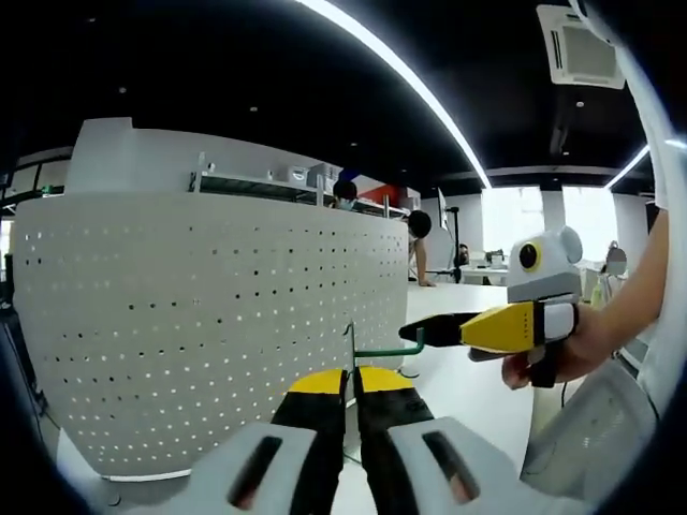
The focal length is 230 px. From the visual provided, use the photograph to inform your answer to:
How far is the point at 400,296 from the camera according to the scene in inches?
20.20

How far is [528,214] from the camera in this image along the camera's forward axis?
13.106 feet

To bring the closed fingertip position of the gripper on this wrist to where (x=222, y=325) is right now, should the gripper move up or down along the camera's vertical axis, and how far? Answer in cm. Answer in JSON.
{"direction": "down", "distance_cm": 2.2}

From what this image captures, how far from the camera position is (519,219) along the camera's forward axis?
4.147 meters

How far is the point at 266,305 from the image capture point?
10.62 inches

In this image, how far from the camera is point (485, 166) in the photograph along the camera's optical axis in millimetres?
3972

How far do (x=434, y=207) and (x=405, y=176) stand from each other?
1294mm

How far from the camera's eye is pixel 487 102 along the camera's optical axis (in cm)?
201.4

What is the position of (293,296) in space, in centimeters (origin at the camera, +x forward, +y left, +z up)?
(30.0, 7.2, -4.6)

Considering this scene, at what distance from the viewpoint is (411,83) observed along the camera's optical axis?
5.067 feet

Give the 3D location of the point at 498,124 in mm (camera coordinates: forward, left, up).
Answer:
(2454, -2369, 2142)

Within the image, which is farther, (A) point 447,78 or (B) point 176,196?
(A) point 447,78

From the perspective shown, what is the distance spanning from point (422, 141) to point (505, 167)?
7.327ft

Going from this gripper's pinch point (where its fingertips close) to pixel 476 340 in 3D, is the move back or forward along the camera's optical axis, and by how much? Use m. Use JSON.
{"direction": "back", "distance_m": 0.020}

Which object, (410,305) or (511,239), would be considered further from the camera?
(511,239)

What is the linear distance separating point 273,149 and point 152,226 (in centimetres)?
331.6

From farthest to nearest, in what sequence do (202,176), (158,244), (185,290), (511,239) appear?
1. (511,239)
2. (202,176)
3. (185,290)
4. (158,244)

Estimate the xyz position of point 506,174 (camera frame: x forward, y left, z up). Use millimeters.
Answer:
(3857, -3551, 1962)

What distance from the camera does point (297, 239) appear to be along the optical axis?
302 mm

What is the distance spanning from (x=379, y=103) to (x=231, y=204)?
2978mm

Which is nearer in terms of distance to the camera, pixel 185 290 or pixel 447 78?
pixel 185 290

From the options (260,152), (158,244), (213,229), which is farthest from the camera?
(260,152)

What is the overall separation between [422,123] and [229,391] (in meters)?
3.669

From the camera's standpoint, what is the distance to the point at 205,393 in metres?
0.201

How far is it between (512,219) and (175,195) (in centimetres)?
584.6

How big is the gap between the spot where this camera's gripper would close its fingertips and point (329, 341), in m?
0.241

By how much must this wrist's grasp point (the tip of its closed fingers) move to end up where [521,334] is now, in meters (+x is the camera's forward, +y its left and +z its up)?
(-0.034, -0.096, 0.012)
